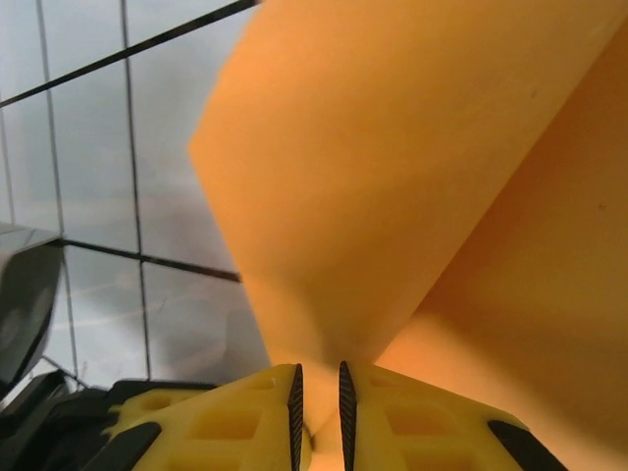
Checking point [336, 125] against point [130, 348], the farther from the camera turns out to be point [130, 348].
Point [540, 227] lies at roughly 9 centimeters from the camera.
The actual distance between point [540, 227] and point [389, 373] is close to 5 centimeters.
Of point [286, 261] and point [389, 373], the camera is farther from point [286, 261].
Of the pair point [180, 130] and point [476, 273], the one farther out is point [180, 130].
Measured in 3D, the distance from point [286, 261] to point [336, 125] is 5 centimeters.
